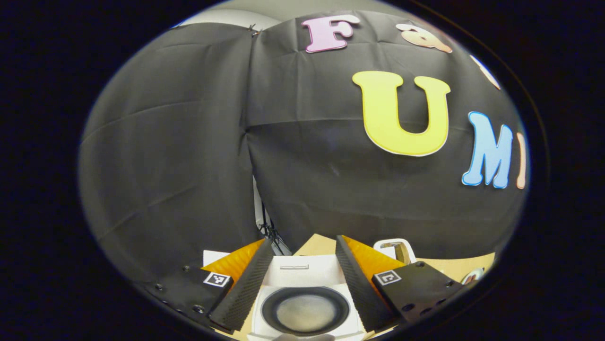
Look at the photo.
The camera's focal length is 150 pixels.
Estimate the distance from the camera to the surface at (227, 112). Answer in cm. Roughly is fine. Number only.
59
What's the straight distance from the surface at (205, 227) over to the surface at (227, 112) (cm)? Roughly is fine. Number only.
63
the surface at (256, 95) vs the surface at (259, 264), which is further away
surface at (256, 95)
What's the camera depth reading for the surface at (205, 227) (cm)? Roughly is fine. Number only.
56
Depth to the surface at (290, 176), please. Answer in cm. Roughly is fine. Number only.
69
